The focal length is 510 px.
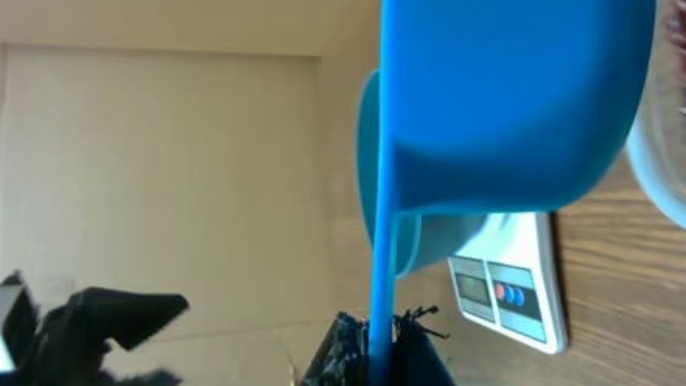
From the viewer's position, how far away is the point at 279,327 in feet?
3.515

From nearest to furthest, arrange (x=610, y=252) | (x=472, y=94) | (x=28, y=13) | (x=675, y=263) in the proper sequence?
1. (x=472, y=94)
2. (x=675, y=263)
3. (x=610, y=252)
4. (x=28, y=13)

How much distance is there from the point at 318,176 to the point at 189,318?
0.372m

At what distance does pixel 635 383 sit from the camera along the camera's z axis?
0.289m

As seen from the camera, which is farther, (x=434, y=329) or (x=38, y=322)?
(x=434, y=329)

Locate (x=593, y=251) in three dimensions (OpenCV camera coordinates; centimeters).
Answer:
(16.2, 3.8, 31.5)

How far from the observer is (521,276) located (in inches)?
14.38

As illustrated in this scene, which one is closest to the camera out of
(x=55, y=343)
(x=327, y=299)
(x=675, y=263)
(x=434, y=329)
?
(x=675, y=263)

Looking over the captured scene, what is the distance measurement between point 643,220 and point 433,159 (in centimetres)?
24.1

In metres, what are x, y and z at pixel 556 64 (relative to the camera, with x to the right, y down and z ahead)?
(0.037, -0.022, 0.084)

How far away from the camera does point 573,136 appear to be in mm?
87

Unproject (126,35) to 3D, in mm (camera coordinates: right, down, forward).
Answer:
(-362, -267, 870)

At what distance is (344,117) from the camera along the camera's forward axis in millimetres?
957

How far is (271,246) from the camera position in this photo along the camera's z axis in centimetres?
106.4

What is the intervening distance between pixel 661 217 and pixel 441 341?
1.182ft

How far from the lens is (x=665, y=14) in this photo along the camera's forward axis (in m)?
0.179

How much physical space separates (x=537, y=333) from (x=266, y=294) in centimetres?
76.7

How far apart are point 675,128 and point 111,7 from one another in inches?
31.65

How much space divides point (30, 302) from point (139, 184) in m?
0.634

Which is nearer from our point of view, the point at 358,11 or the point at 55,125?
the point at 358,11

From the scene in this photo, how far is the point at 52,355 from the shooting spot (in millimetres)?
378

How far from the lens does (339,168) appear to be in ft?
3.333

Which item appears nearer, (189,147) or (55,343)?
(55,343)
